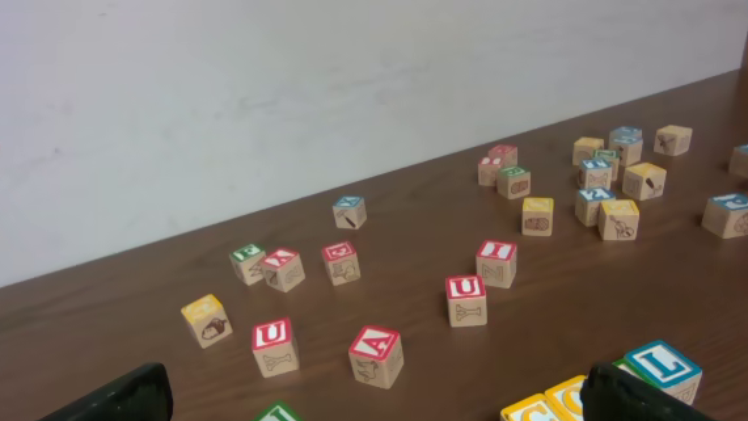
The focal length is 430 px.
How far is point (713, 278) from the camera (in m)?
0.353
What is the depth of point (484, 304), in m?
0.336
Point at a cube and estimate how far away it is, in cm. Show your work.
Location: (376, 353)
Edge pixels: (369, 384), (383, 328)
Size in pixels = √((383 − 369)² + (384 − 328)²) = 58 px
True size ≈ 4.1 cm
Depth = focal length × true size / size in pixels = 430 × 4.1 / 58 = 30.4 cm
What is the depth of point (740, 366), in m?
0.278
